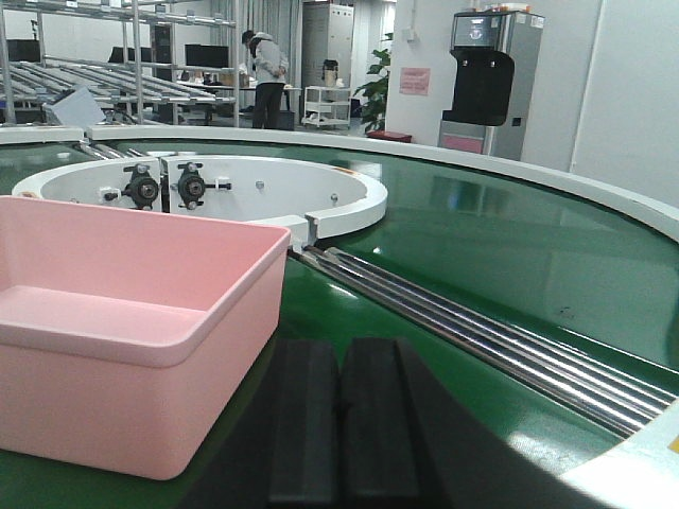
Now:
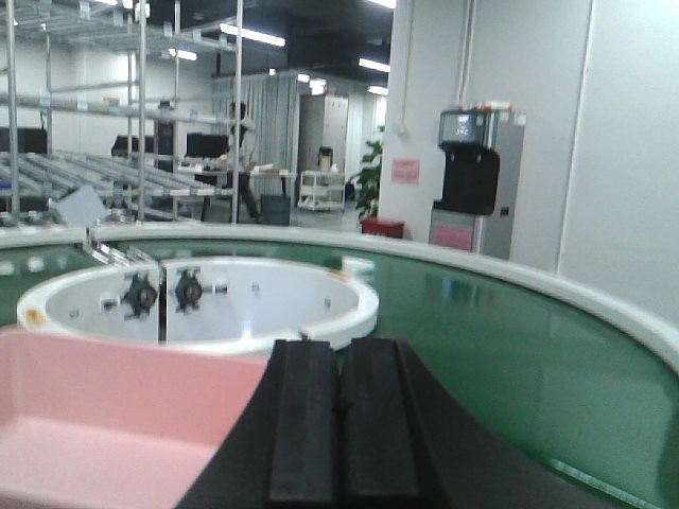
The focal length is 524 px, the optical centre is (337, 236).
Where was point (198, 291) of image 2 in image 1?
[201, 185]
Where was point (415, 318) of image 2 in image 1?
[422, 210]
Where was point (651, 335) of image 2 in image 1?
[666, 222]
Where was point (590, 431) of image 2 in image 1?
[599, 303]
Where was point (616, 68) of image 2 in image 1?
out of view
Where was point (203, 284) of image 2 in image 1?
[205, 179]
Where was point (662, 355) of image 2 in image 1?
[676, 241]
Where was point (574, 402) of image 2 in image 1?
[583, 279]
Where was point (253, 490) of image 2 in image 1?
on the gripper
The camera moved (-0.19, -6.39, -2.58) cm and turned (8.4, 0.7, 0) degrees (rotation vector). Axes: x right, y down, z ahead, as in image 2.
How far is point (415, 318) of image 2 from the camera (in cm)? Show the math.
Match in image 1: (422, 210)
Lens distortion: small
Corrected for the turn = (422, 210) rotated by (-8.4, -0.7, 0) degrees = (416, 287)
Shift in y = 287 − 318 = -31 px
Pixels from centre = 287 − 236 = 51 px
Depth = (focal length × move down − pixels from centre × move ahead) ÷ shift = (524 × (-6.39) − 51 × (-2.58)) ÷ (-31) = (-3348.36 − (-131.58)) ÷ (-31) = -3216.78 ÷ (-31) = 103.8 cm
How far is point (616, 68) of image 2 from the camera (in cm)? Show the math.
Match in image 1: out of view, so can't triangulate
Depth ≈ 303.0 cm
